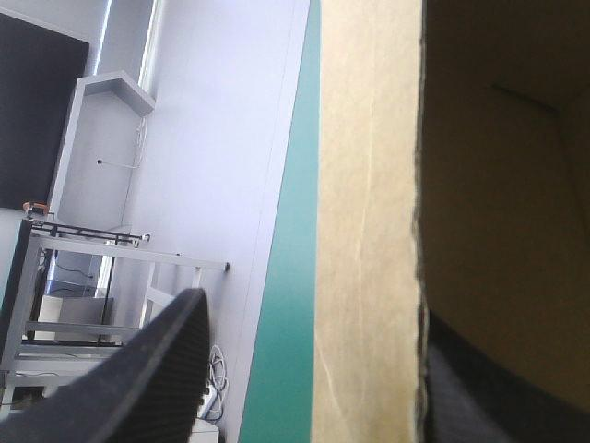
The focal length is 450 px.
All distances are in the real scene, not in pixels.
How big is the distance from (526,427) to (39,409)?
0.224ft

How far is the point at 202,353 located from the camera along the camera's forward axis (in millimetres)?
111

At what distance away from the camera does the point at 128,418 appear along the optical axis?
6.6 centimetres

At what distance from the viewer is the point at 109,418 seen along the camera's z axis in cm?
6.4

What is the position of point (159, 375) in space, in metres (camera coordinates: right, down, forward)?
(-0.023, 0.031, 0.082)

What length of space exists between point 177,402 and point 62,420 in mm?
32

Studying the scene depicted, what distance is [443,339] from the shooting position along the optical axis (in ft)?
0.29

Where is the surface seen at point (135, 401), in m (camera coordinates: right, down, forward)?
(-0.024, 0.031, 0.069)

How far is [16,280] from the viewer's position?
9.116ft

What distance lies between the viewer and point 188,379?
0.327 feet

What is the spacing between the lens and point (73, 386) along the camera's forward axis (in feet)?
0.24

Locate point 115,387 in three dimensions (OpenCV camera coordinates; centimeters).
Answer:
(-2.8, 3.0, 7.3)

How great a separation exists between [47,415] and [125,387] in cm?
1.1

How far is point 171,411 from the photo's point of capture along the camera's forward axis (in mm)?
89

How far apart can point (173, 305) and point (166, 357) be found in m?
0.02

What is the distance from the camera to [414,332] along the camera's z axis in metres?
0.09
